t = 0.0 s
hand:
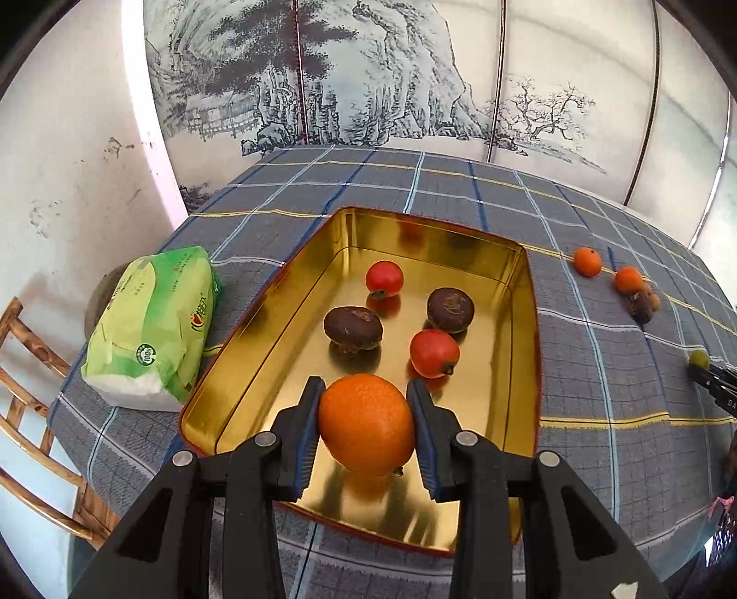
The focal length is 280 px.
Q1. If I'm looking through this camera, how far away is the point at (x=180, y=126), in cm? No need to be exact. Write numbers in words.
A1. fifty-nine centimetres

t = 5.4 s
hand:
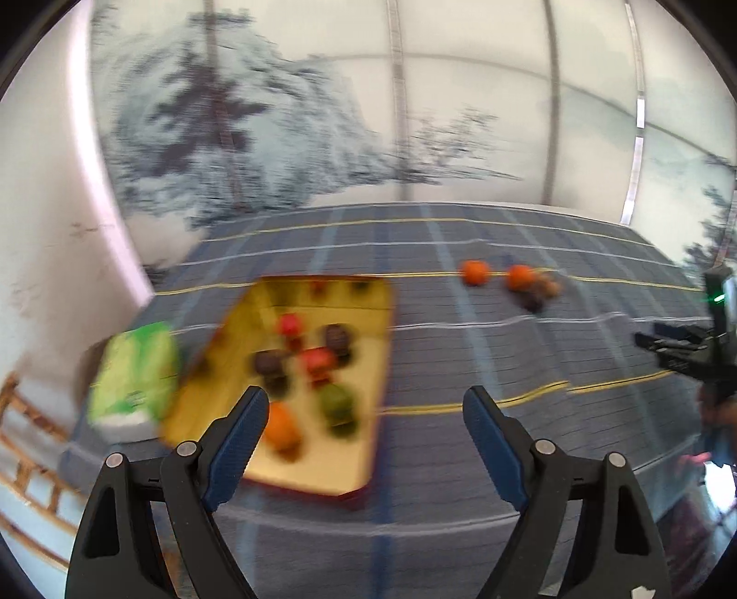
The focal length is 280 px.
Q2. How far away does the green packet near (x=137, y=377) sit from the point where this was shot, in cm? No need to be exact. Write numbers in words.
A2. twenty-two centimetres

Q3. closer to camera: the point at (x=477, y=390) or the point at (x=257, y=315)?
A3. the point at (x=477, y=390)

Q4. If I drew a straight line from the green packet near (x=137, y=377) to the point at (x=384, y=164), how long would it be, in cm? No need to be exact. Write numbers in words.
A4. seventy-eight centimetres

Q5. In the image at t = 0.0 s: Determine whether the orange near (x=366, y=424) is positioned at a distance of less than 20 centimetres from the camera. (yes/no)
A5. yes

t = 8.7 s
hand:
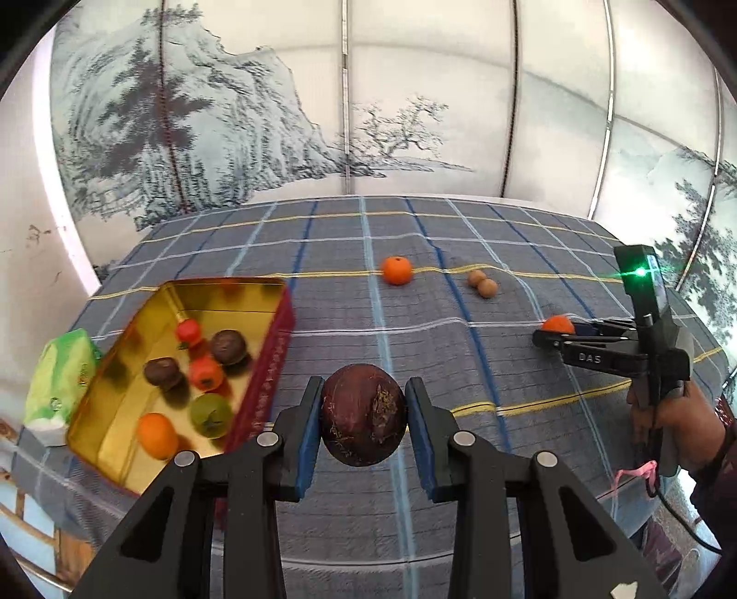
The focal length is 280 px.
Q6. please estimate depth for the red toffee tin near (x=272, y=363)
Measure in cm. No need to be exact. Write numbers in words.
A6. twenty-three centimetres

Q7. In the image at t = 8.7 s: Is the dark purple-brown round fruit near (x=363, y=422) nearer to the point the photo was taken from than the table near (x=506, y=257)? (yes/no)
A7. yes

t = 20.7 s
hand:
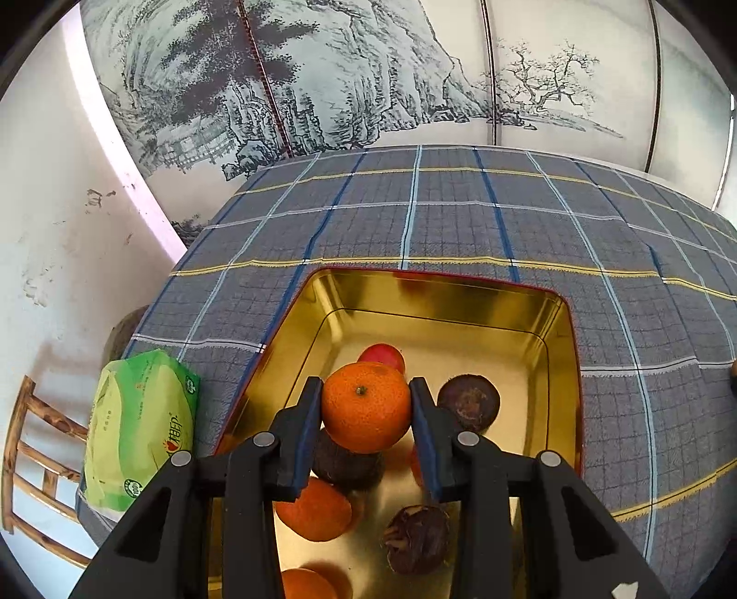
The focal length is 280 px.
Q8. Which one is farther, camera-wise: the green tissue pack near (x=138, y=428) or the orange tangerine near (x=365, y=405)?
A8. the green tissue pack

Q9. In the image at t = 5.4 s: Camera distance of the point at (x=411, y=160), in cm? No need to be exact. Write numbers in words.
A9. seventy-four centimetres

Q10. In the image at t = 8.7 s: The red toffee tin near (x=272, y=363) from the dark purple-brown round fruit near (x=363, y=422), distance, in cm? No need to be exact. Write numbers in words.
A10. sixteen centimetres

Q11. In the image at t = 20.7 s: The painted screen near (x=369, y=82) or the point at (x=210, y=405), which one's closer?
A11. the point at (x=210, y=405)

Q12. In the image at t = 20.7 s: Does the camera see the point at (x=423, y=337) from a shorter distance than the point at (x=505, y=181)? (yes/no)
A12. yes

